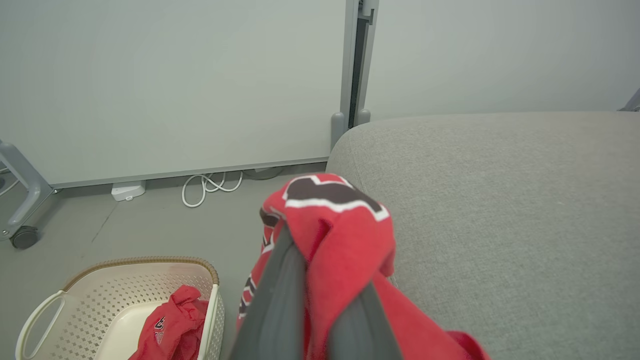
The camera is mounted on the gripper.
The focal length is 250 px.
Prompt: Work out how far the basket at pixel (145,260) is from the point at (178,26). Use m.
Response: About 0.495 meters.

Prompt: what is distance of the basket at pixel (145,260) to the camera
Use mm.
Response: The camera is 452 millimeters from the basket at pixel (145,260).

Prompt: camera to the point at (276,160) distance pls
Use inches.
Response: About 31.7 inches.

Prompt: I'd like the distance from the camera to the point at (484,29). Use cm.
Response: About 61.8 centimeters.

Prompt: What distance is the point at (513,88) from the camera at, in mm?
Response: 750 millimeters.

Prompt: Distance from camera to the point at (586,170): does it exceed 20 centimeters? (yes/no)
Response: yes

